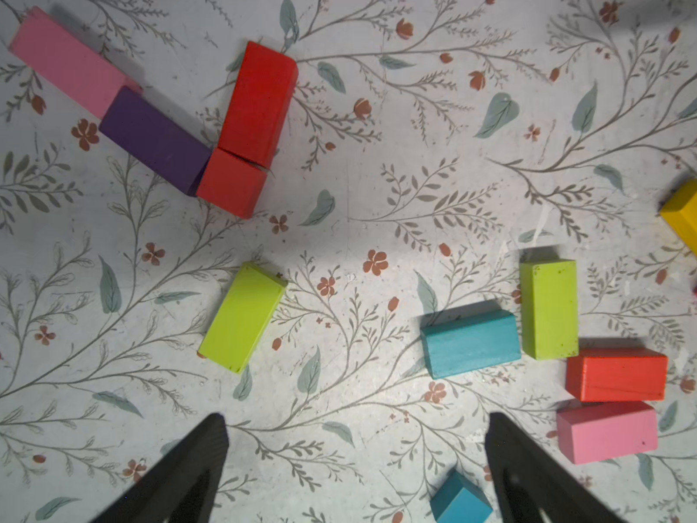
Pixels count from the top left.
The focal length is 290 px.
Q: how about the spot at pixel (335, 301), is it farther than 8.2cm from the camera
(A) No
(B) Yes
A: (B)
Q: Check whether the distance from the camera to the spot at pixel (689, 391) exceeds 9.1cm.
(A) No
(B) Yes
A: (B)
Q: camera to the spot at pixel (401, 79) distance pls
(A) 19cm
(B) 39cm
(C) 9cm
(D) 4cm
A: (A)
